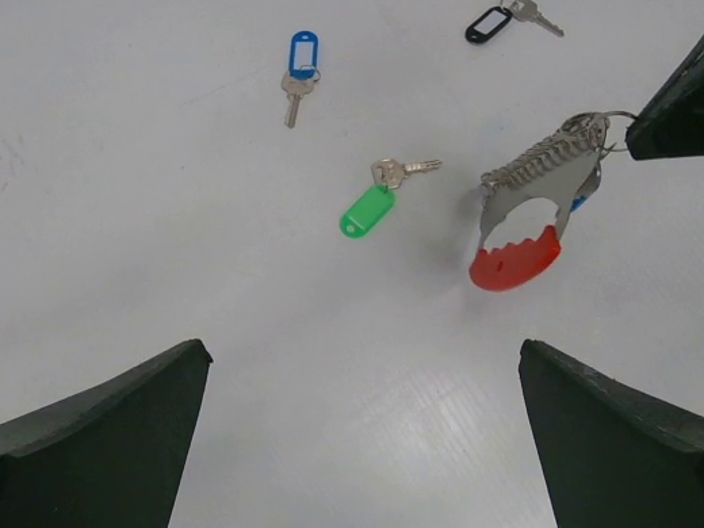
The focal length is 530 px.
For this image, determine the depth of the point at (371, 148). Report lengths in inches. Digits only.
16.3

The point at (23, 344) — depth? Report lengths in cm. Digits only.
35.8

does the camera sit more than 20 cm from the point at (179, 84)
Yes

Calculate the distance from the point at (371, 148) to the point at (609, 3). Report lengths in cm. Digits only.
26.1

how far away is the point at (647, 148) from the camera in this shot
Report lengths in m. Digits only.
0.222

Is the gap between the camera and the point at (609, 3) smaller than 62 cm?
Yes

